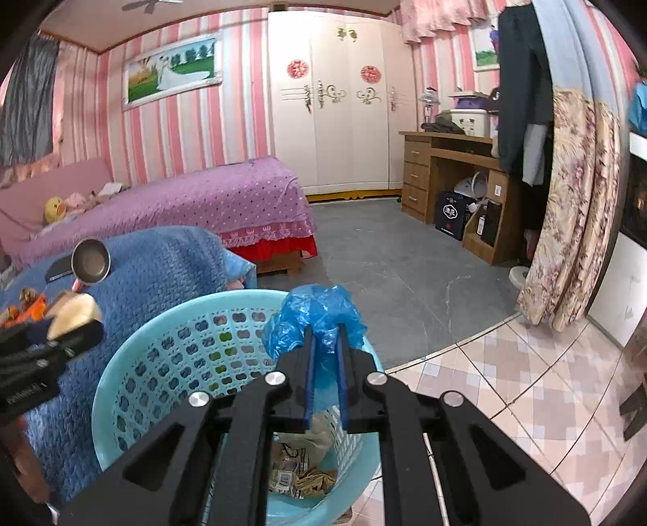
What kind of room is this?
It is a bedroom with striped wallpaper, a bed and a large wardrobe.

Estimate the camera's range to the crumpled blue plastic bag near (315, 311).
Depth: 0.119 m.

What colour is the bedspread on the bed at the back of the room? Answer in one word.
Purple

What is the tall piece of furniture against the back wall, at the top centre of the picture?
A wardrobe

